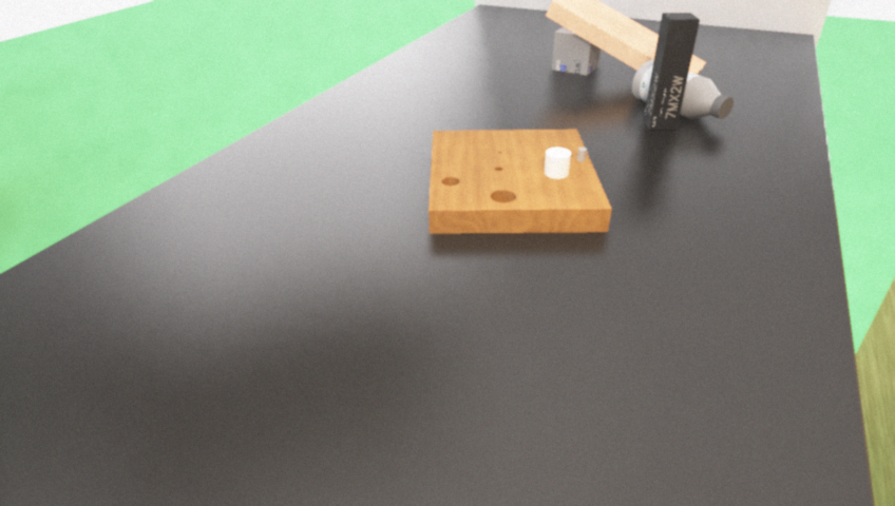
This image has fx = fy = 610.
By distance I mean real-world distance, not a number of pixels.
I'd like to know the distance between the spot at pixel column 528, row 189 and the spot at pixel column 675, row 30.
31.2 centimetres
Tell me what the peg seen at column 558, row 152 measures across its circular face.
2.6 centimetres
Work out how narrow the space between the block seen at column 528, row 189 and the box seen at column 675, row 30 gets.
12.6 centimetres
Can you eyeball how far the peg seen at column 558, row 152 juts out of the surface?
2.4 centimetres
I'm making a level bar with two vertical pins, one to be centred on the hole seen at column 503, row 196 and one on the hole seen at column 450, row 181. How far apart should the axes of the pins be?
6.4 centimetres
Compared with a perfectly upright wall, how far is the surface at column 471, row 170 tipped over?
90°
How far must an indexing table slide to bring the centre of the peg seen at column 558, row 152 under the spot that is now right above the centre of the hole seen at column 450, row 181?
11.8 centimetres
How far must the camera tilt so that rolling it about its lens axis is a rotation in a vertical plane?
34°
